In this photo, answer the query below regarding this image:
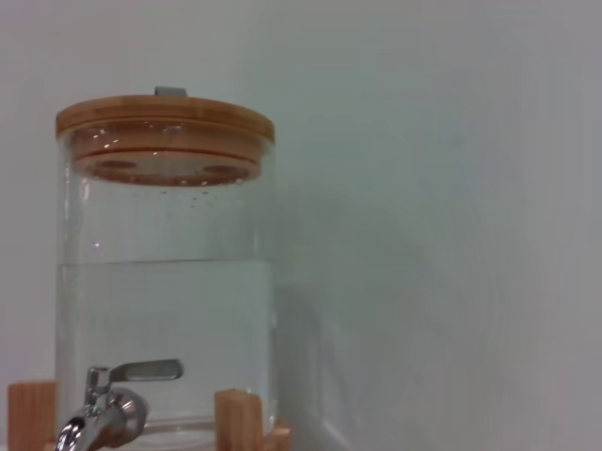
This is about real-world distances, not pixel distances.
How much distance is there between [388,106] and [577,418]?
0.267 metres

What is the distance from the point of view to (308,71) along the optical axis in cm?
51.2

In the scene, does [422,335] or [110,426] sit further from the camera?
[422,335]

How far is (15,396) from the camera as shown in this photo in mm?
391

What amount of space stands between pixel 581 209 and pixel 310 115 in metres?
0.236

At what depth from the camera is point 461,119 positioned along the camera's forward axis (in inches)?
17.06

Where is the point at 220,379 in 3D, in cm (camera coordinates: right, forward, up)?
(-5.4, 35.3, -9.3)

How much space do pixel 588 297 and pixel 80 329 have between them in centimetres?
32.9

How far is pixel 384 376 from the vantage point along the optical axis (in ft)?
1.508

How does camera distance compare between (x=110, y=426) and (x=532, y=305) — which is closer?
(x=110, y=426)

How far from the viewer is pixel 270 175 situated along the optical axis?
0.425 meters

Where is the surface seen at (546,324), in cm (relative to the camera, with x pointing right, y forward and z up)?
(16.4, 39.5, -6.6)

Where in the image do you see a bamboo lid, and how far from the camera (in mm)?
(164, 128), 352 mm

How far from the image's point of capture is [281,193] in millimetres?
522

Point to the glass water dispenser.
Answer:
(164, 283)

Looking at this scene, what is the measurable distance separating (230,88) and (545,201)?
12.25 inches

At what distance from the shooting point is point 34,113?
2.394ft

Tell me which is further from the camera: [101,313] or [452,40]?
[452,40]

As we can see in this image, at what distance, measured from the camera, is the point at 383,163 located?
46.6 centimetres
